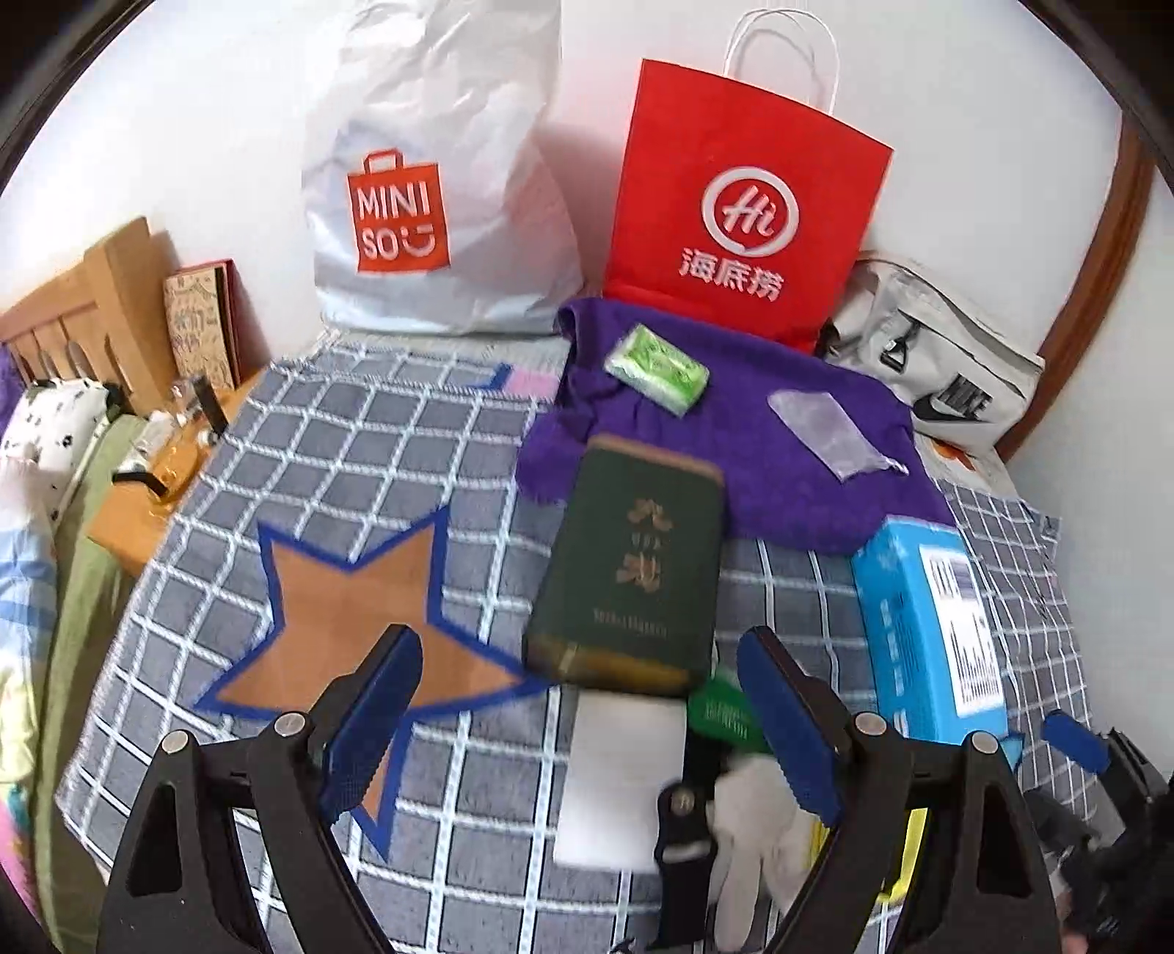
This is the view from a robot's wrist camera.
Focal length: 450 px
How wide do my fingers need to spread to hold the green tissue pack at <646, 362>? Measure in mm.
Answer: 77 millimetres
Along the viewing direction, how far away is the green tissue pack at <646, 362>? Measure in mm.
Answer: 342 millimetres
